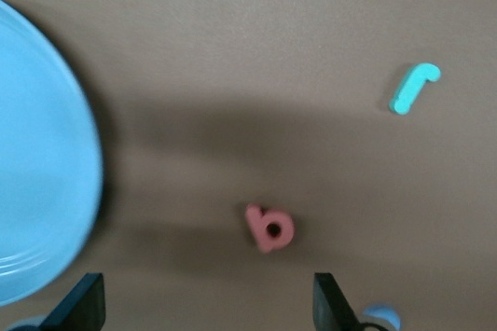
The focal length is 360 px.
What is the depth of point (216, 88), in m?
0.217
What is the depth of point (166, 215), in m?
0.236
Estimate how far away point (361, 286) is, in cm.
24.6
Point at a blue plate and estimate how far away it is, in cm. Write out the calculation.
Position in the image: (17, 171)
Edge pixels: (16, 12), (16, 299)
Span in pixels = 299 - 12 = 287 px
Real span ≈ 17.0 cm
Distance from the camera = focal length × real span / span in pixels = 360 × 17.0 / 287 = 21.3 cm
